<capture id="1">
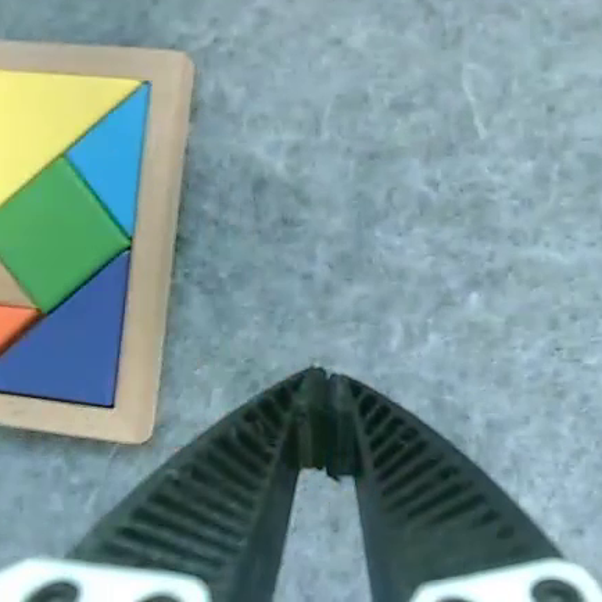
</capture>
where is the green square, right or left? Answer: left
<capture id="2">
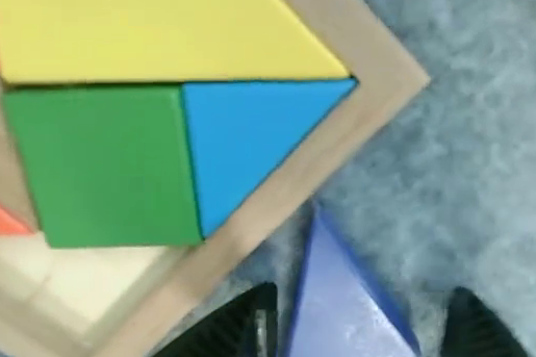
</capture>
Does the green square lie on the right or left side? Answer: left
